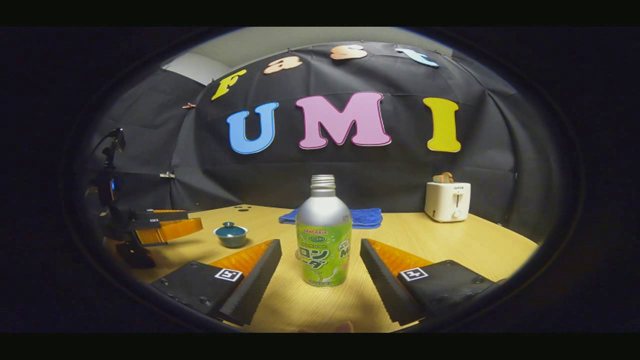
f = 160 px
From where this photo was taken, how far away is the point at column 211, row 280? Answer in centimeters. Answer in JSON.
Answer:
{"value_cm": 6}
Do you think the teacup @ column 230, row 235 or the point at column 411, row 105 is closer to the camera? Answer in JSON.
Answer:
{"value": "teacup @ column 230, row 235"}
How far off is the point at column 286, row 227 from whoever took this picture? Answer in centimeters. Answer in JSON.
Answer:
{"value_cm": 50}
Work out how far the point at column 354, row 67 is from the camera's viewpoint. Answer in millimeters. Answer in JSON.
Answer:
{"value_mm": 485}
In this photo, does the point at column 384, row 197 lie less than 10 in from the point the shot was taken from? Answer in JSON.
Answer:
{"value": false}
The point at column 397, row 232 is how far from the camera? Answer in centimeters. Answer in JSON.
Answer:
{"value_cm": 40}
